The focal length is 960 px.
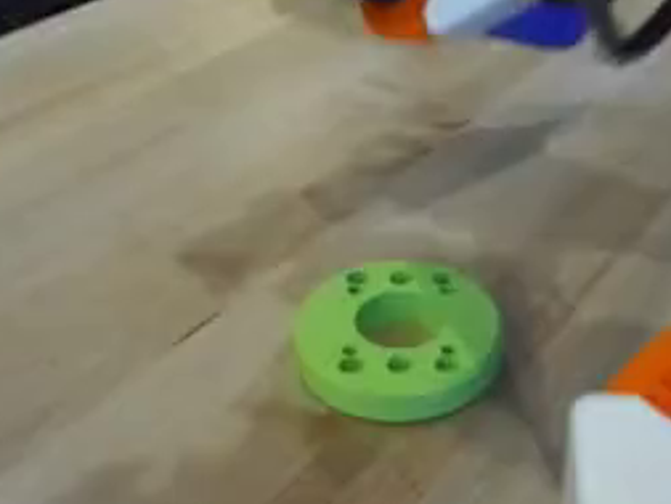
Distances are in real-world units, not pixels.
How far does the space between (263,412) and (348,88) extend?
11.39 inches

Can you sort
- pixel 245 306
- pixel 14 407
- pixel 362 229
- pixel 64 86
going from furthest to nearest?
pixel 64 86 → pixel 362 229 → pixel 245 306 → pixel 14 407

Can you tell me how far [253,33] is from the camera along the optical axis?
2.306 feet

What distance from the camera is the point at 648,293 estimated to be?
0.449 m

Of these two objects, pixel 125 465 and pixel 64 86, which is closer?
pixel 125 465

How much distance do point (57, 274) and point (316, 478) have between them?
0.182 meters

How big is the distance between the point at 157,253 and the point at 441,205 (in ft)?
0.476

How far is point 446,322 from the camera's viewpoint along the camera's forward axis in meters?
0.409

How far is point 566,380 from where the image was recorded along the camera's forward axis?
40.3 centimetres

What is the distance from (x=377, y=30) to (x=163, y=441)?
0.201 m

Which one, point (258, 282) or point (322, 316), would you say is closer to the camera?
point (322, 316)

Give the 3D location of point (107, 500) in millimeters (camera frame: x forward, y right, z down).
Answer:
(370, -81, 90)

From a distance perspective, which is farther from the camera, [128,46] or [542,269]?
[128,46]

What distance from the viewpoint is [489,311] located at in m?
0.413

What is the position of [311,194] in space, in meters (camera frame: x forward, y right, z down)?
(0.532, -0.011, -0.030)

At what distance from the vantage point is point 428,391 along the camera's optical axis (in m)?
0.380

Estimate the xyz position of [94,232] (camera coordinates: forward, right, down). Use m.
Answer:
(0.512, -0.116, -0.009)

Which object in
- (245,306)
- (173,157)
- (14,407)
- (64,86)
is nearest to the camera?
(14,407)

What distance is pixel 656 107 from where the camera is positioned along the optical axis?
1.975 ft

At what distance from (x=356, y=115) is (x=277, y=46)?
0.113 metres

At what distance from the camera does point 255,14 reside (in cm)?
72.8

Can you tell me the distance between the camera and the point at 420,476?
367mm

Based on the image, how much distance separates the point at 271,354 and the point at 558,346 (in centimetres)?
12.5
